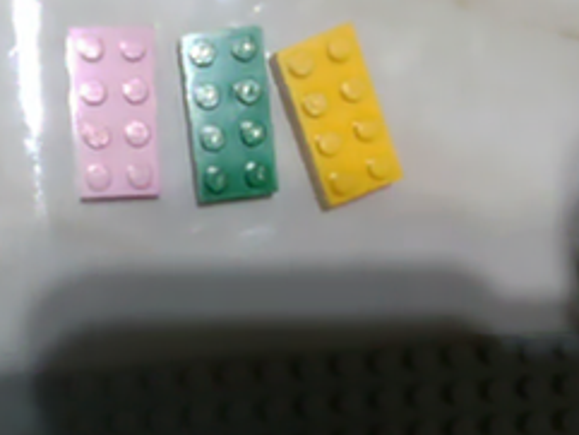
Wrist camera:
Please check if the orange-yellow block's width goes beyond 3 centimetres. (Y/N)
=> N
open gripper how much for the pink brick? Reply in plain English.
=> The pink brick: about 1.6 centimetres.
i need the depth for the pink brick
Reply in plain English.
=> It's about 21.1 centimetres away.
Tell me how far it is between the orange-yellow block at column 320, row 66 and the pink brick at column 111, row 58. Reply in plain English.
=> roughly 4.1 centimetres
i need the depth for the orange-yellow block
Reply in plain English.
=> The depth is 21.4 centimetres.
